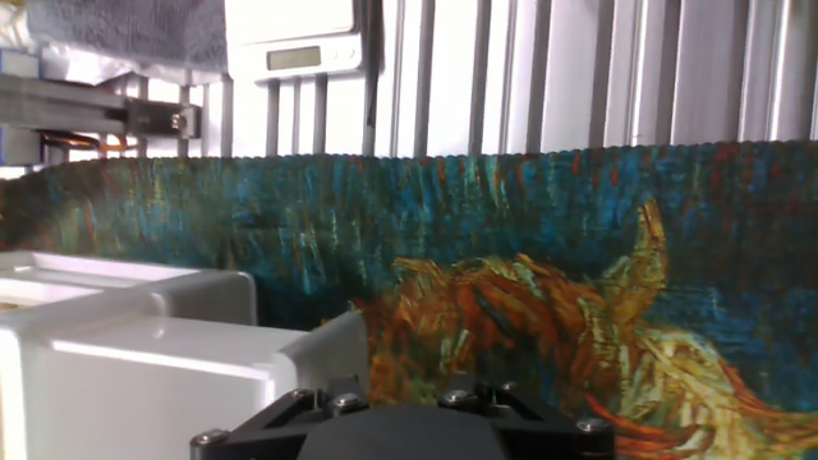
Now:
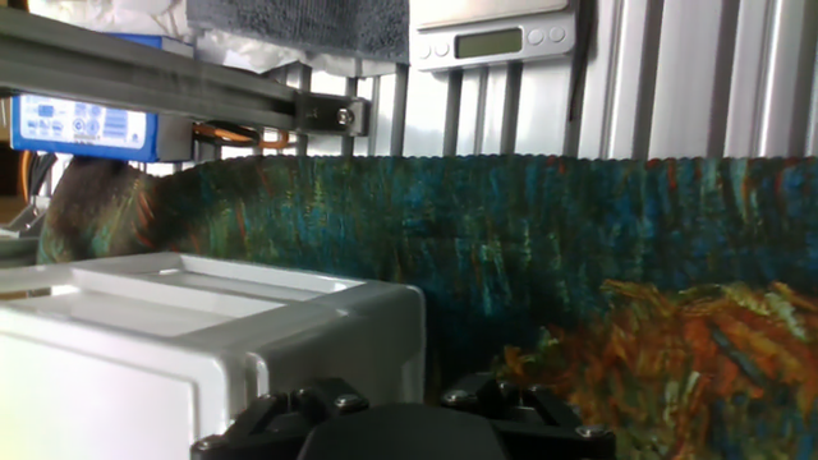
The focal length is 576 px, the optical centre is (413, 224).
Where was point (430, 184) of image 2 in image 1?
[254, 181]
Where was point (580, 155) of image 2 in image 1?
[376, 154]
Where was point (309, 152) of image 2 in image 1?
[149, 154]
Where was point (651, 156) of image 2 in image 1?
[427, 154]
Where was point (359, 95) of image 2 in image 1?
[191, 101]
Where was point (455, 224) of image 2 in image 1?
[278, 215]
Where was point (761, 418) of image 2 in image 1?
[513, 363]
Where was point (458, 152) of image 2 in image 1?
[278, 152]
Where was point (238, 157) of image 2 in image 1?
[82, 161]
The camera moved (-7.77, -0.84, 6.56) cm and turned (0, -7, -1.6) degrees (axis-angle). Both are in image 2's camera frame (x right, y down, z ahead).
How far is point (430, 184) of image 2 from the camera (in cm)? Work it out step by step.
In image 1: (254, 181)
Lens distortion: small
Without the rotation = (254, 181) rotated by (0, 7, 1.6) degrees = (329, 179)
Parallax in x = 329 − 430 = -101 px
Pixels from centre = 329 − 413 = -84 px
Depth = (focal length × move right − pixels from centre × move ahead) ÷ parallax = (576 × (-7.77) − (-84) × 6.56) ÷ (-101) = (-4475.52 − (-551.04)) ÷ (-101) = -3924.48 ÷ (-101) = 38.9 cm
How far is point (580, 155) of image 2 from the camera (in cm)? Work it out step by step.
In image 1: (376, 154)
Lens distortion: small
Without the rotation = (376, 154) rotated by (0, 7, 1.6) degrees = (448, 154)
Parallax in x = 448 − 580 = -132 px
Pixels from centre = 448 − 413 = 35 px
Depth = (focal length × move right − pixels from centre × move ahead) ÷ parallax = (576 × (-7.77) − 35 × 6.56) ÷ (-132) = (-4475.52 − 229.6) ÷ (-132) = -4705.12 ÷ (-132) = 35.6 cm
